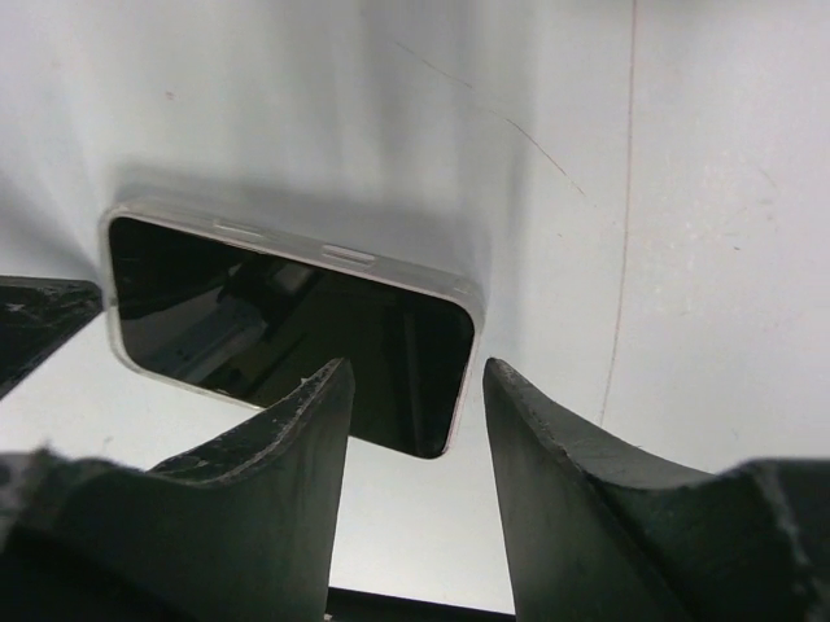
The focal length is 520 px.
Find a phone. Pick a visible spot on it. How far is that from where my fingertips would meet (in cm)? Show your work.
Where the fingertips would meet: pixel (411, 361), depth ≈ 14.9 cm
Phone: pixel (228, 310), depth ≈ 20.1 cm
Ahead = object depth − fingertip depth = 20.1 − 14.9 = 5.2 cm
Right of the fingertips ≈ -7.1 cm
Down from the fingertips ≈ -1.4 cm
Straight-line distance = √(ahead² + right² + down²) = √(5.2² + (-7.1)² + (-1.4)²) = 8.9 cm
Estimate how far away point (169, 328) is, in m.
0.211
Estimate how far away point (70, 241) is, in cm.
22.1
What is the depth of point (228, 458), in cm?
8.0
